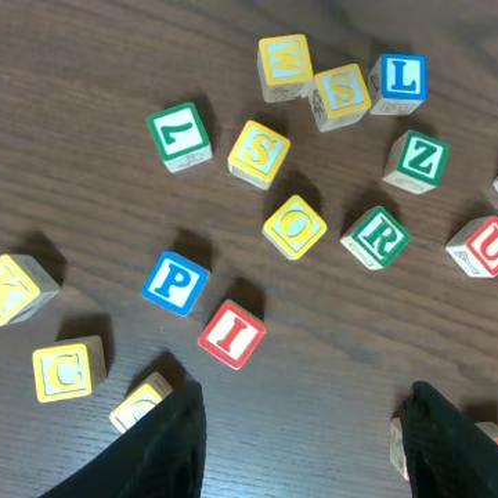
Operator: Determine whether the red-bordered cube at [234, 332] is within 8 cm of the end-effector fingertips.
Robot: no
